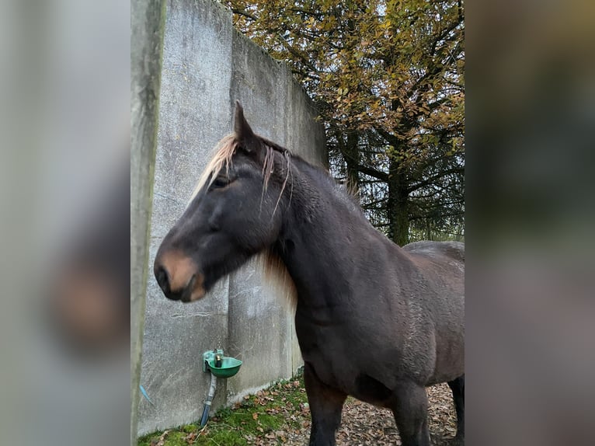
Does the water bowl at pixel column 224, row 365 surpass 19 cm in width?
Yep.

